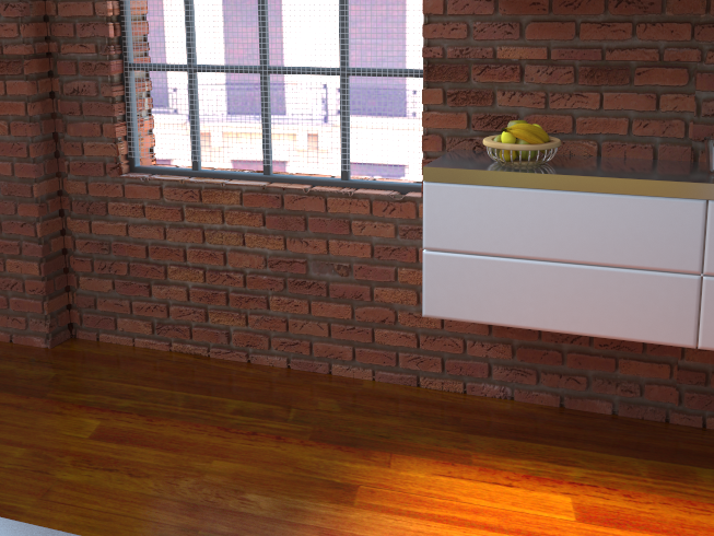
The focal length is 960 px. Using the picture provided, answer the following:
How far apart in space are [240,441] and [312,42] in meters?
4.37

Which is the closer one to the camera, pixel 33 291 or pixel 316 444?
pixel 316 444

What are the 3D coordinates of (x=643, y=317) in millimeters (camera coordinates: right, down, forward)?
(819, 141, 2761)

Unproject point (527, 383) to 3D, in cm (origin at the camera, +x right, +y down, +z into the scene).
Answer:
(58, 39, 331)

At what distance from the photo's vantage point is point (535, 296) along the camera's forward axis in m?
2.86

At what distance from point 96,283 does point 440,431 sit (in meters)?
1.58

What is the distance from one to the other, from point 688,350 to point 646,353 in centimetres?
13

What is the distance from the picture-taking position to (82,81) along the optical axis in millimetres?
3652

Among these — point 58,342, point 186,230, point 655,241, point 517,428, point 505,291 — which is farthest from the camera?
point 58,342

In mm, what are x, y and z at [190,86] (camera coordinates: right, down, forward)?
(-623, -679, 3576)

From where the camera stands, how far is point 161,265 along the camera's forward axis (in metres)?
3.75

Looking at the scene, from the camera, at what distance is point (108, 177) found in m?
3.73

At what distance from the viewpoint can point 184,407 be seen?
3.33 meters

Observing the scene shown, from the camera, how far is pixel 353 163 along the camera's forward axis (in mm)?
7071

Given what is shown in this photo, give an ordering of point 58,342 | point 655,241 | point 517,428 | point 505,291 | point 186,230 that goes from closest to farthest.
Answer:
1. point 655,241
2. point 505,291
3. point 517,428
4. point 186,230
5. point 58,342

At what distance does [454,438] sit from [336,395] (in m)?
0.51

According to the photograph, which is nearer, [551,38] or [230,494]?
[230,494]

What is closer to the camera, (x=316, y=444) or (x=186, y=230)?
(x=316, y=444)

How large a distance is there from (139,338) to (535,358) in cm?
159

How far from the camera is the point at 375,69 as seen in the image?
3.29m

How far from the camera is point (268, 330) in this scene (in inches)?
144

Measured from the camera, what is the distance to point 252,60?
701 centimetres

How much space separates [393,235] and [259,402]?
74 cm
